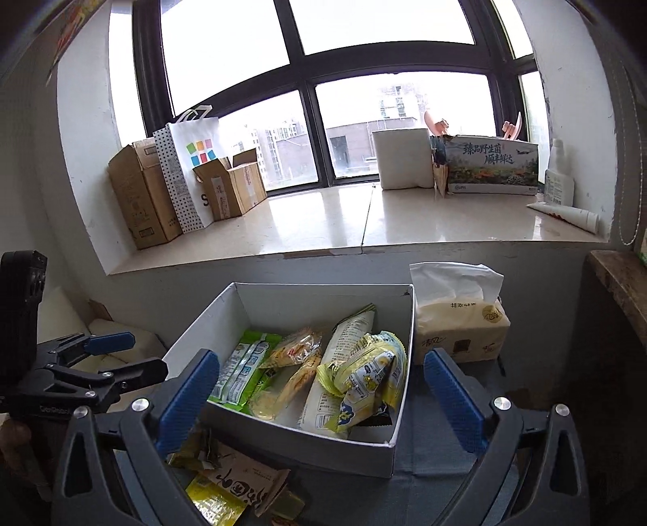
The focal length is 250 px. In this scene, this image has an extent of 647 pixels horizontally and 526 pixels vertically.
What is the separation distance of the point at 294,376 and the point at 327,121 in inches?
33.78

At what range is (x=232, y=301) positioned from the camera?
0.399 metres

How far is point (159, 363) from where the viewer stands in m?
0.144

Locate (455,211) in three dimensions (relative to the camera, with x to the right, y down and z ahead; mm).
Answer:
(288, -146, 456)

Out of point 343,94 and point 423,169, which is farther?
point 343,94

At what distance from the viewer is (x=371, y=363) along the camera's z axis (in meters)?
0.196

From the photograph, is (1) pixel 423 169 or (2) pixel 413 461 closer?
(2) pixel 413 461

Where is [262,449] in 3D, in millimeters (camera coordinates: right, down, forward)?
(-71, 214, 256)

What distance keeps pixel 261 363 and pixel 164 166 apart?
29.17 inches

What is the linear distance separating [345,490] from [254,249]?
1.454ft

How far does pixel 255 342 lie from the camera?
1.292 feet

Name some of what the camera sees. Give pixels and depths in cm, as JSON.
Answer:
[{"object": "printed carton", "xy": [489, 166], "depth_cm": 49.0}, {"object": "tissue pack", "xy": [461, 323], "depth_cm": 27.4}, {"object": "white open box", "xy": [283, 441], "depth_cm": 19.6}]

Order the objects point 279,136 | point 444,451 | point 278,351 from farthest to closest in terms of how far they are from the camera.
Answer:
point 279,136, point 278,351, point 444,451

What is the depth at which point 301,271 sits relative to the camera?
1.476 feet

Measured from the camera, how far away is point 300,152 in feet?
2.861

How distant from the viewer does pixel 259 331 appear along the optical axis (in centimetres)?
43.9

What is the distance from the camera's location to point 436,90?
0.613 meters

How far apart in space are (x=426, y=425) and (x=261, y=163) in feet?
3.330
